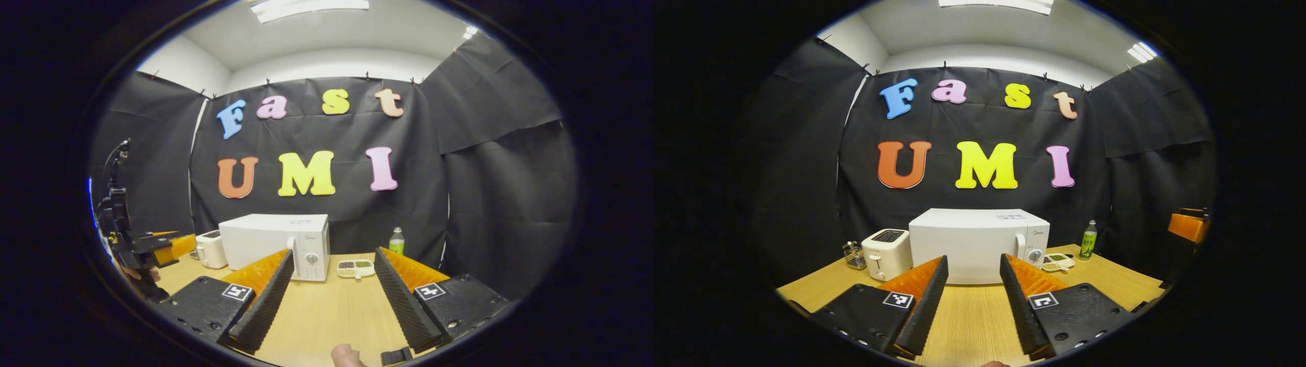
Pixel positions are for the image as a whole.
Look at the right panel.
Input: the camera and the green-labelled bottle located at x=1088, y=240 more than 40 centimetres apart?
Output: yes
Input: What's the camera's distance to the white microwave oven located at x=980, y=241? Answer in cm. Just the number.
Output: 40.6
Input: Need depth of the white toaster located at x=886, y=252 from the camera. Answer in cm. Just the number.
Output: 36.8
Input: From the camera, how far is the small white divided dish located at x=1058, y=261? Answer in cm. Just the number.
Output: 53.6
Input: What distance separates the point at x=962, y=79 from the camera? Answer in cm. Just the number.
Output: 86.5
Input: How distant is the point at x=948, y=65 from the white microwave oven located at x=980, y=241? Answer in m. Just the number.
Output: 1.263
